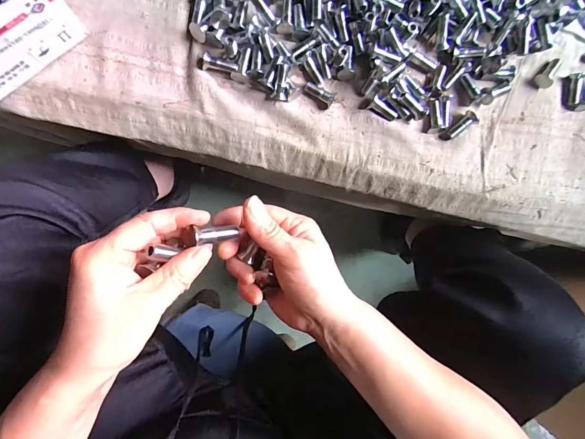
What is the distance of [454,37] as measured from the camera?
380 mm

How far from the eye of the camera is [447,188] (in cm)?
39.9

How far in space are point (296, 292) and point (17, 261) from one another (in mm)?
212

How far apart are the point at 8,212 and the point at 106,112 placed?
15.3 cm

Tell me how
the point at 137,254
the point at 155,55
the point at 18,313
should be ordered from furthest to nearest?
1. the point at 155,55
2. the point at 18,313
3. the point at 137,254

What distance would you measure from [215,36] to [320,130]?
15.0 centimetres

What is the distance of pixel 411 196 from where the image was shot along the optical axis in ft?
1.356

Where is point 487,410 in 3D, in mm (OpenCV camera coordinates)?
(147, 144, 255)

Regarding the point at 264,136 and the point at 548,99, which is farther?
the point at 548,99

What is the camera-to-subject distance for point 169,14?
0.362 metres

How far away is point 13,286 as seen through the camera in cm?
25.1

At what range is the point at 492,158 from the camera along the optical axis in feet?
1.311

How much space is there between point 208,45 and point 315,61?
11.9 cm

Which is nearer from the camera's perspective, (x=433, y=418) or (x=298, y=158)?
(x=433, y=418)

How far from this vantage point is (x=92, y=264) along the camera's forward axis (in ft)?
0.651

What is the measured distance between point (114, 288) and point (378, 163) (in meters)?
0.294

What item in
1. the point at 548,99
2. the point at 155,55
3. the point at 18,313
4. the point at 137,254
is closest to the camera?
the point at 137,254

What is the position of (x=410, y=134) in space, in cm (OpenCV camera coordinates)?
(13.6, -9.7, 38.6)

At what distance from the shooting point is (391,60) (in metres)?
0.372

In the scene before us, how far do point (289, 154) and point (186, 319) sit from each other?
29.1cm

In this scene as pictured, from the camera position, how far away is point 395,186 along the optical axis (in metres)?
0.401

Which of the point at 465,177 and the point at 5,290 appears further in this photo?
the point at 465,177

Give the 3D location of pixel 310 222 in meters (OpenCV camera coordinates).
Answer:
(0.015, 0.002, 0.272)
